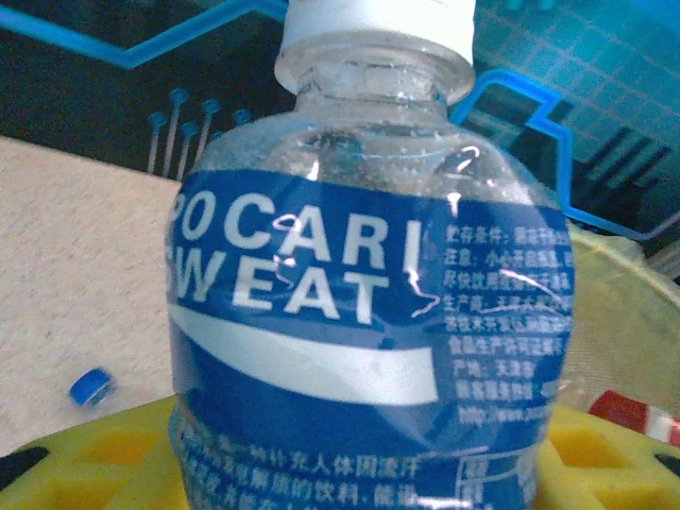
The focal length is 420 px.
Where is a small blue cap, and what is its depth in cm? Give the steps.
Position in the image: (90, 385)
Opposite edges: (81, 376), (103, 399)
Apparent span = sqrt((103 - 81)^2 + (399 - 376)^2) = 32 px
Real span: about 2.5 cm
Depth = focal length * real span / apparent span = 420 * 2.5 / 32 = 32.8 cm
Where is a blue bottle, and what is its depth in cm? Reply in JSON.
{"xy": [360, 319], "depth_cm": 5.1}
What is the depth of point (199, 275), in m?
0.055
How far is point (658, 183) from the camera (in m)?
0.636
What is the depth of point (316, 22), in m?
0.071
